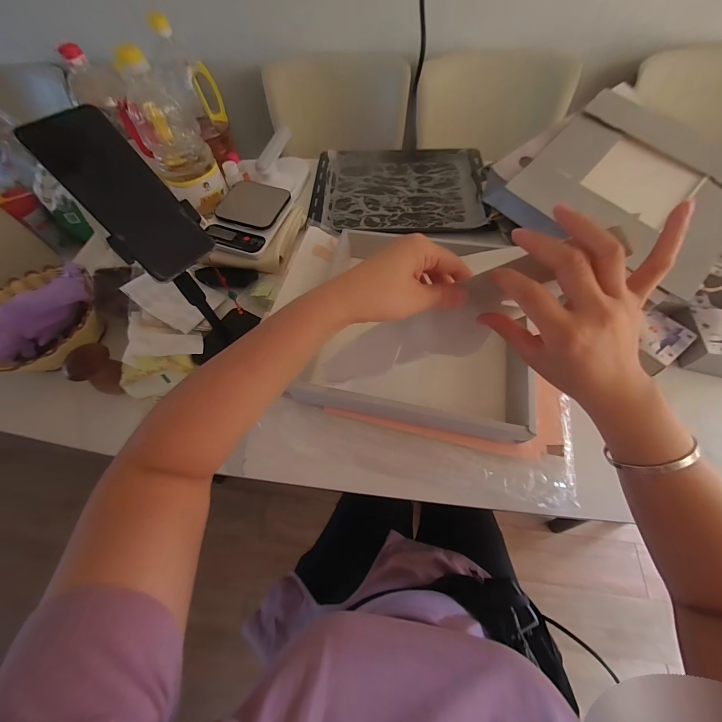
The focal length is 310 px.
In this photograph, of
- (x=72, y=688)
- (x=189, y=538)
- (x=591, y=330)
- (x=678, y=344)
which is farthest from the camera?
(x=678, y=344)

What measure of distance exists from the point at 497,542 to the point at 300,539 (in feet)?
2.322

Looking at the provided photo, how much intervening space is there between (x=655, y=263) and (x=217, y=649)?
129.6 cm

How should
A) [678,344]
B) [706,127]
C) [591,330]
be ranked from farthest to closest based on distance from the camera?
[706,127], [678,344], [591,330]

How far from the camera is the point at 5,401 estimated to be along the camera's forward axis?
20.80 inches

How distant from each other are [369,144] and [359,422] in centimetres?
108.3

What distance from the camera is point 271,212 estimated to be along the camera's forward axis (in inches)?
24.49

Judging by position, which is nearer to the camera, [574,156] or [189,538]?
[189,538]

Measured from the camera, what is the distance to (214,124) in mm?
640

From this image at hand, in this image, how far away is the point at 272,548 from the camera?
103.1 cm

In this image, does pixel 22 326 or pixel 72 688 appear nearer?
pixel 72 688

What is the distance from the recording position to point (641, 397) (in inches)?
9.43

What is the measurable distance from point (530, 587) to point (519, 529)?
15.8 cm

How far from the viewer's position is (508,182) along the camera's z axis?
0.538 metres

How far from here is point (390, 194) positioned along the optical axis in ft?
2.348

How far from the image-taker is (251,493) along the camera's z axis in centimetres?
106.2

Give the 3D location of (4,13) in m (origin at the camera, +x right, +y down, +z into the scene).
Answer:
(-1.159, -1.129, 1.018)

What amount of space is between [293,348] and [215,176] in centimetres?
56.6

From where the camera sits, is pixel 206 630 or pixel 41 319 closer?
pixel 41 319

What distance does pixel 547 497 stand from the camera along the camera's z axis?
395mm

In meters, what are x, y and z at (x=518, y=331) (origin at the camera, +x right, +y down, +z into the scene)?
(0.141, -0.026, 0.279)

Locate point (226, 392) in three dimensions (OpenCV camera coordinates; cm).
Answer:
(-11.8, 2.8, 27.3)

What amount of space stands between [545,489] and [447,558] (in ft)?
0.755
